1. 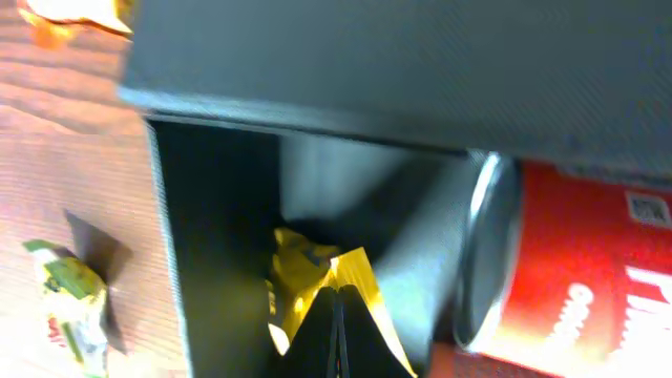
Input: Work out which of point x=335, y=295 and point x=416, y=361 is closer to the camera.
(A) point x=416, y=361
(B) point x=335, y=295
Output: B
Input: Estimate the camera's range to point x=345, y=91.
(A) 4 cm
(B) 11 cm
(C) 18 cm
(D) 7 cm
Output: D
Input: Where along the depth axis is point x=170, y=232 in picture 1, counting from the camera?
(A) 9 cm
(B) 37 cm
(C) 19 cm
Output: A
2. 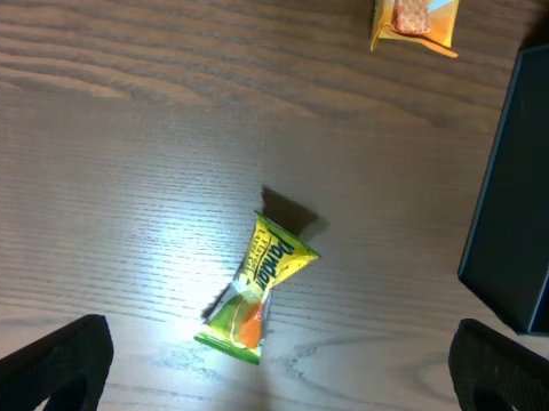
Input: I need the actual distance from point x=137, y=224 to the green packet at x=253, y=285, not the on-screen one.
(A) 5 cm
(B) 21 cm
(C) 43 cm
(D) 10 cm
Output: D
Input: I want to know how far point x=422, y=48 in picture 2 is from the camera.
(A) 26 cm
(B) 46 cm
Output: A
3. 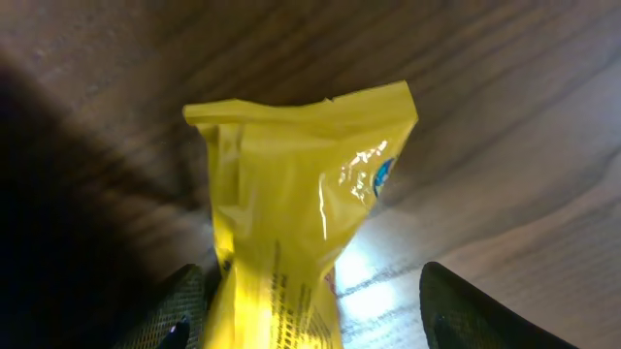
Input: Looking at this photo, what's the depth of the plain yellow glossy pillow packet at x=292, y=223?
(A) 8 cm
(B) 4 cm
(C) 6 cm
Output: A
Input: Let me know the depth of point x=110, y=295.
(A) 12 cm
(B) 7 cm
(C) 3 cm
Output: A
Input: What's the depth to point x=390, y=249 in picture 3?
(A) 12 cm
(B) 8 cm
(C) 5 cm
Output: A
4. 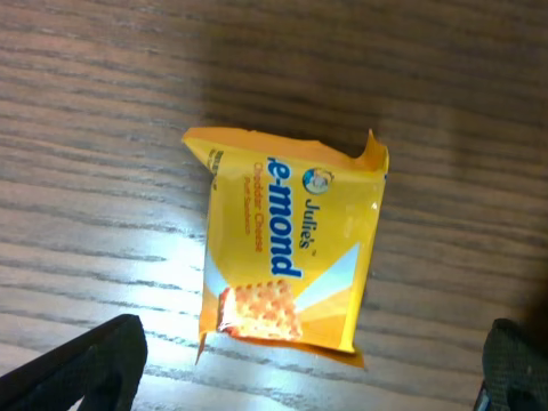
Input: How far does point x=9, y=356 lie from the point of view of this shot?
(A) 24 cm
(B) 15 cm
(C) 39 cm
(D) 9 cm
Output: B
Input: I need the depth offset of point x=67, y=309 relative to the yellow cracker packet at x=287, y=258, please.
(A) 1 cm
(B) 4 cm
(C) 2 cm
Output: B
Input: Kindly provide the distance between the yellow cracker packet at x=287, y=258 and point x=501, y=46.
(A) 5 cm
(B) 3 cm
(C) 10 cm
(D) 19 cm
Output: C
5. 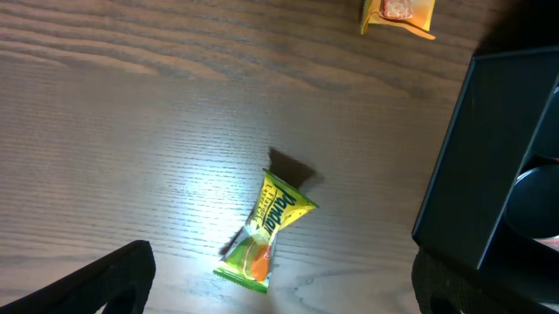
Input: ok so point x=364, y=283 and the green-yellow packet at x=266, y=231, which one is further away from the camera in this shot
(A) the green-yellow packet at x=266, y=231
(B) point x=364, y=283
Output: B
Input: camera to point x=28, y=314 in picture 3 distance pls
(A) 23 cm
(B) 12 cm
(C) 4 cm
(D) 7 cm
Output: B
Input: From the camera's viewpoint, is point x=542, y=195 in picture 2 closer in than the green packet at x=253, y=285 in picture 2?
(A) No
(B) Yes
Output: B
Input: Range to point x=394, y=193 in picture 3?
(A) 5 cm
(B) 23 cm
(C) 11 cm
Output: C
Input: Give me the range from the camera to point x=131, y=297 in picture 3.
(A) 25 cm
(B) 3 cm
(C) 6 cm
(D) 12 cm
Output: D
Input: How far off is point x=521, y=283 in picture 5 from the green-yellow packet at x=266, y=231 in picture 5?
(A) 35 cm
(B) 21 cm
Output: B
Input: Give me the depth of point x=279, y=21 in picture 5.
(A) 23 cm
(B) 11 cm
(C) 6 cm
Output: A
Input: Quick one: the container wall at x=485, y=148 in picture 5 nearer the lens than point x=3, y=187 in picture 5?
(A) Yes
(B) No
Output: A
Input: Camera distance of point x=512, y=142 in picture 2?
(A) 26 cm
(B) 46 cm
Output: A
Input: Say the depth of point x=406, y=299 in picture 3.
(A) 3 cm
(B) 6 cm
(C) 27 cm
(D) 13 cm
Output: D
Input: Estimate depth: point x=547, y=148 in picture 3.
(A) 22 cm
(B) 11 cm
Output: B
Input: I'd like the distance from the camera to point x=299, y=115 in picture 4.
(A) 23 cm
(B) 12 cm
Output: B
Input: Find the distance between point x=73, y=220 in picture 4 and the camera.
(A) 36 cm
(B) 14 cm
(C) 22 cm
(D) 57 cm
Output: B
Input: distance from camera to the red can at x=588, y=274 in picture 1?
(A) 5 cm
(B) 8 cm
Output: B
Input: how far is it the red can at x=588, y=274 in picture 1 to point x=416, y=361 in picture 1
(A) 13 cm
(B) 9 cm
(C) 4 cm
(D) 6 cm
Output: A
